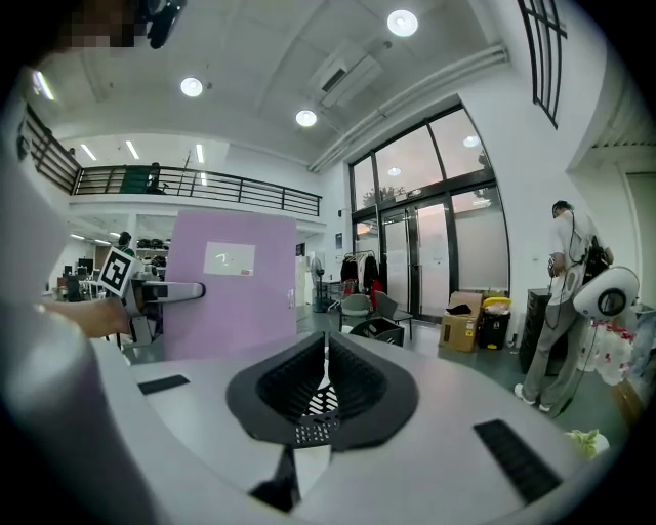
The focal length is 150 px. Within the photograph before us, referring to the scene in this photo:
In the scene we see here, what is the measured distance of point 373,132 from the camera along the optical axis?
3.426 m

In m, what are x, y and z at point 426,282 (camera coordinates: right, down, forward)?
(2.004, 0.524, 2.791)

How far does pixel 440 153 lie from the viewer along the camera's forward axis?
2.444 m

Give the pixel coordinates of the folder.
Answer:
(237,298)

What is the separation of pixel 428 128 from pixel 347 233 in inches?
133.84

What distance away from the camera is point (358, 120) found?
3.577 metres

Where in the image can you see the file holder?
[376,331]

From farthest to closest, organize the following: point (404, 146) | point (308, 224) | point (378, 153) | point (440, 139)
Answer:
point (308, 224) > point (378, 153) > point (404, 146) > point (440, 139)

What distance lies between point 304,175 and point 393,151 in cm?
308.6

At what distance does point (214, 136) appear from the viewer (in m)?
3.369

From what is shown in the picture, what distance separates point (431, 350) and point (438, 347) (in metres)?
0.149

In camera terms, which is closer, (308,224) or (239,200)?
(239,200)

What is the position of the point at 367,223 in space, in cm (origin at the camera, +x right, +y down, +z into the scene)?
(108.8, -91.9, 410.6)

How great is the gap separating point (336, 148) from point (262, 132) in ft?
8.287

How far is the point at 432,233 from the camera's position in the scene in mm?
2722

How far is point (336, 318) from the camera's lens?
3.677 metres

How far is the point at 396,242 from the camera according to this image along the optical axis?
11.132 feet

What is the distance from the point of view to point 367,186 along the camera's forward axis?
13.706ft

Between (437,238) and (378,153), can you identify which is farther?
(378,153)
